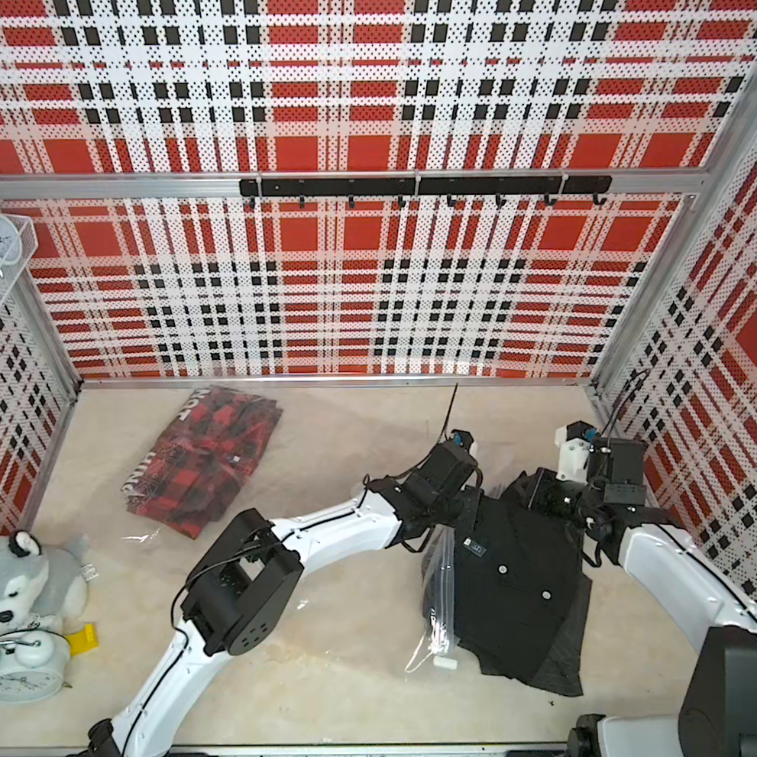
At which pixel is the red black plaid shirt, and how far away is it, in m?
(188, 475), 1.039 m
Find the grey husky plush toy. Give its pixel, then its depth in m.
(14, 582), 0.743 m
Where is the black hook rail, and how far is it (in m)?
(551, 188), 0.904 m
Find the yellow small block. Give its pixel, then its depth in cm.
(87, 640), 85.5 cm
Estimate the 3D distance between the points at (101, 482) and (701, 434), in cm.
108.5
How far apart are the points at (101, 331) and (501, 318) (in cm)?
84.5
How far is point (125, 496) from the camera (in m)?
1.021
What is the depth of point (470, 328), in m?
1.203
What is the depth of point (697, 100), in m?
0.842
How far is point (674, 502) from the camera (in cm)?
104.3
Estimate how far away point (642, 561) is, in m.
0.592
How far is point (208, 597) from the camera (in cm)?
57.8
